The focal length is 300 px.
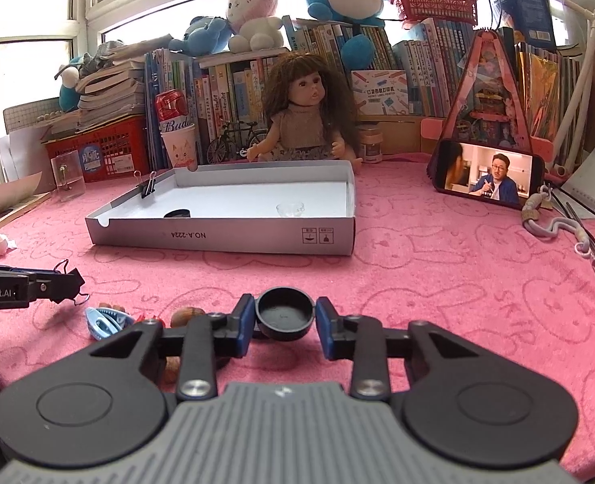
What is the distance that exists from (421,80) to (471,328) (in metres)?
0.57

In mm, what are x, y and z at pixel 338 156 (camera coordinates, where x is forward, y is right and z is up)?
(496, 71, 146)

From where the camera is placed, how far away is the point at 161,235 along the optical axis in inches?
11.08

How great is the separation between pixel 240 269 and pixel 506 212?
0.34 metres

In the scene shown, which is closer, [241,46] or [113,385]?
[113,385]

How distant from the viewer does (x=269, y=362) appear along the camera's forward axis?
16.4cm

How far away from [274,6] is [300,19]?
9.3cm

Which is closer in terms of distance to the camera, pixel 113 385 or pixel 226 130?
pixel 113 385

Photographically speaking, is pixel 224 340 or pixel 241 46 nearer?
pixel 224 340

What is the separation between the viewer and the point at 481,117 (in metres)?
0.36

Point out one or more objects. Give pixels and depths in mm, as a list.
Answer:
- black round cap (284, 314): 155 mm
- light blue clip (107, 323): 174 mm

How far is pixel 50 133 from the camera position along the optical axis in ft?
2.11

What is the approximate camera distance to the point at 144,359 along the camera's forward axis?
0.07 m

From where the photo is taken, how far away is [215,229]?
0.27m

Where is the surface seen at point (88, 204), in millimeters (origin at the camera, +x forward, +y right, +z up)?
(472, -398, 67)

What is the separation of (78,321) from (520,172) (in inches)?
21.00

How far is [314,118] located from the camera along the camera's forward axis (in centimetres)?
52.5

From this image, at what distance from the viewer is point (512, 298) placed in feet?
0.61
